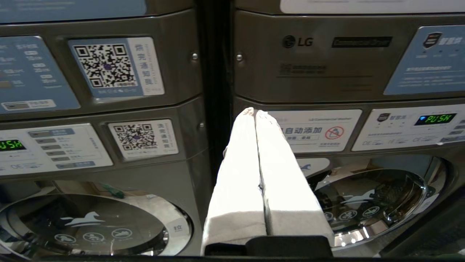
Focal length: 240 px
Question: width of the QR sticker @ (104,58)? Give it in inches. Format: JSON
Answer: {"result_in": 2.4}

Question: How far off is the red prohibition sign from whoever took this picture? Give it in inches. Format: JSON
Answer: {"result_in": 16.8}

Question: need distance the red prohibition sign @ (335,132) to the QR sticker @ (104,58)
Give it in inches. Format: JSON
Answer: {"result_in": 14.9}

